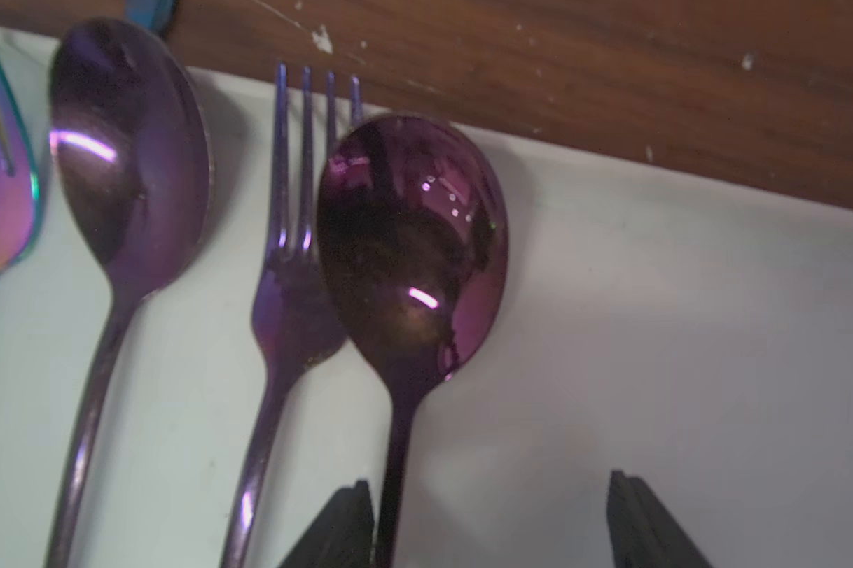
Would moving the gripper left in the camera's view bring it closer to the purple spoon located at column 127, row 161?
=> yes
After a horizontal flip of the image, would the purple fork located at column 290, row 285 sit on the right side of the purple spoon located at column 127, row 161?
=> no
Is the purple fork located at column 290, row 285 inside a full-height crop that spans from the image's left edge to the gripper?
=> yes
